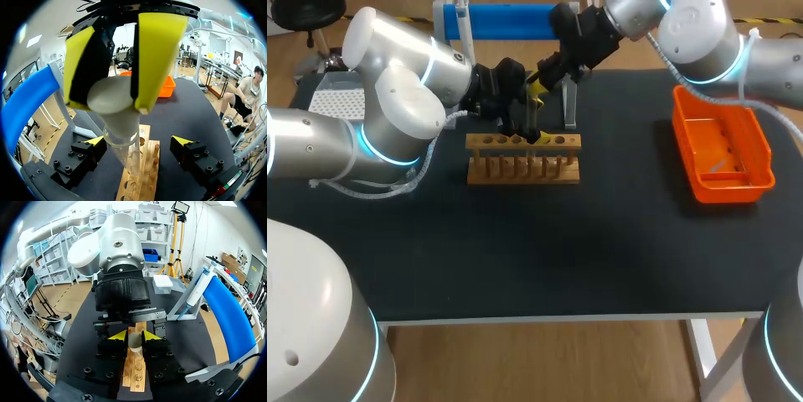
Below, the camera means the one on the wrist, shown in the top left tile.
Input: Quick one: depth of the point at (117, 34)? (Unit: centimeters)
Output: Estimated at 387.7 centimeters.
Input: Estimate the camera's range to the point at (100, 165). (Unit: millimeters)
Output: It's roughly 193 millimeters from the lens.
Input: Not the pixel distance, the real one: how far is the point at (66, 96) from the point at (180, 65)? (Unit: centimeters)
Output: Close to 479.1 centimeters.
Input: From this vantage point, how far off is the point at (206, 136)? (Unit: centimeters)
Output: It's about 22.9 centimeters away.
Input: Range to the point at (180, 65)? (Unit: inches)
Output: 150.4 inches or so.
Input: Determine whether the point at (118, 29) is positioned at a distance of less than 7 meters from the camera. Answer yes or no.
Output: yes
